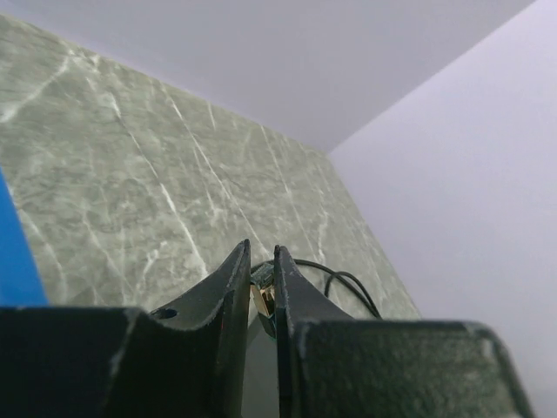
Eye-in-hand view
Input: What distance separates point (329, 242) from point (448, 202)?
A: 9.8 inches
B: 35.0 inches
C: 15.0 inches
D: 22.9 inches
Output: C
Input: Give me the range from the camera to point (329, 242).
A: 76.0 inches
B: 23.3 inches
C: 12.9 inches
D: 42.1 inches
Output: B
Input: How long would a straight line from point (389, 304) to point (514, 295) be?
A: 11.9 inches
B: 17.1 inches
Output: A
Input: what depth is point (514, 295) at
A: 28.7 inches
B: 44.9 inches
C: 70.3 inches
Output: A
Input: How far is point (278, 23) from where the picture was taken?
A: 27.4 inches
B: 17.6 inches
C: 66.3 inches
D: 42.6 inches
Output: B
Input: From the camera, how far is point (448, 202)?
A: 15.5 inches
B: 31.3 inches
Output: B
